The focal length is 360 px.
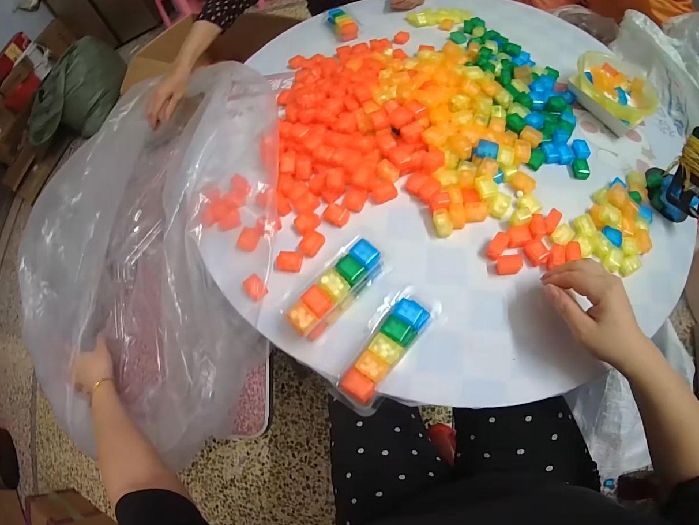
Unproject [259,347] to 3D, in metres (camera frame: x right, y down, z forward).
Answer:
(-0.125, 0.116, 0.468)

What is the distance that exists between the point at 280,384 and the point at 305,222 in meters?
0.684

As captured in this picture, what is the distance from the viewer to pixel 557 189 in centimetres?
40.0

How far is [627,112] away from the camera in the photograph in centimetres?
37.5

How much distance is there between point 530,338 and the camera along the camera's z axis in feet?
1.085

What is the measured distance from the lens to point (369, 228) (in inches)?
16.30

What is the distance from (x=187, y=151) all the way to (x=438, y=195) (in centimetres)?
40.8

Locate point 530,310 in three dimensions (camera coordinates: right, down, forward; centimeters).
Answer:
(19.3, 5.0, 34.1)

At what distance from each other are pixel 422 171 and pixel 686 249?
15.97 inches

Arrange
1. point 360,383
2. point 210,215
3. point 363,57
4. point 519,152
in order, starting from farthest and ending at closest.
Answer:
point 363,57
point 210,215
point 519,152
point 360,383

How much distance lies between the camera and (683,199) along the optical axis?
30.3 centimetres

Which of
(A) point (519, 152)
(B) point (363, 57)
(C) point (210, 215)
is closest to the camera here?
(A) point (519, 152)

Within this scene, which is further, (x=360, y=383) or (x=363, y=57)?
(x=363, y=57)

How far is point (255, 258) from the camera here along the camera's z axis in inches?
17.12

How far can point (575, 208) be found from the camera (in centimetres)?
38.2

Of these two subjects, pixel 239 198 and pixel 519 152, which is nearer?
pixel 519 152

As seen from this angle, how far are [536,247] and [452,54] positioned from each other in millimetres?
331

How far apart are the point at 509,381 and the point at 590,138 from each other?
378 mm

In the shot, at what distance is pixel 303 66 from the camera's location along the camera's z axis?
55.1cm

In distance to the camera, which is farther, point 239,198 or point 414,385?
point 239,198

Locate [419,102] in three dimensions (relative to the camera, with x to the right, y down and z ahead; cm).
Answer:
(8.9, -20.8, 42.1)

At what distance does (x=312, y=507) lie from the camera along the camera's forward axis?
0.808 meters

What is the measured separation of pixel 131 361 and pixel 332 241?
1.371 feet
